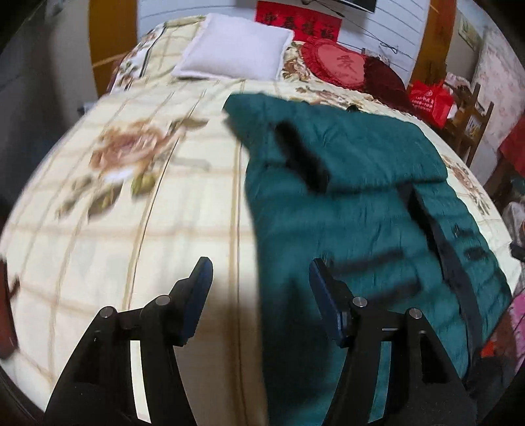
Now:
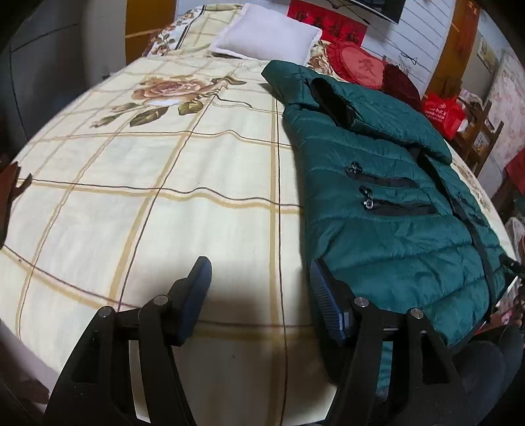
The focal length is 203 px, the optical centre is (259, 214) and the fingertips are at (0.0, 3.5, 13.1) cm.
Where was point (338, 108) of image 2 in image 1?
[309, 167]
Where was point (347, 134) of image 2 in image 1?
[321, 203]
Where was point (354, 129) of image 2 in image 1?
[330, 192]
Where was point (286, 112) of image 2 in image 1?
[248, 178]
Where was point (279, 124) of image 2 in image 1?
[241, 193]
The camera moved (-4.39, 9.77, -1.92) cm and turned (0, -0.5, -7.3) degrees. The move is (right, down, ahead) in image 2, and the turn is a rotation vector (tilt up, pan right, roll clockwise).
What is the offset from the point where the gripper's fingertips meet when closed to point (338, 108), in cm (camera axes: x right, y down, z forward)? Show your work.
In image 1: (309, 167)
Lens distortion: too large to triangulate
Depth: about 23.1 cm
Right of the camera: about 10.6 cm
Down from the camera: about -14.4 cm
From the fingertips = (right, down, depth) - fingertips = (10.6, -14.4, 23.1) - (0.0, 3.5, 13.1) = (10.6, -17.9, 10.0) cm
Would closing now pinch that exact spot? no
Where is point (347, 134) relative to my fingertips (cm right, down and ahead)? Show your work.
In image 1: (321, 203)
Lens distortion: too large to triangulate
Depth: about 22.6 cm
Right of the camera: about 11.2 cm
Down from the camera: about -10.2 cm
From the fingertips = (right, down, depth) - fingertips = (11.2, -10.2, 22.6) - (0.0, 3.5, 13.1) = (11.2, -13.7, 9.5) cm
Would closing now pinch that exact spot? no
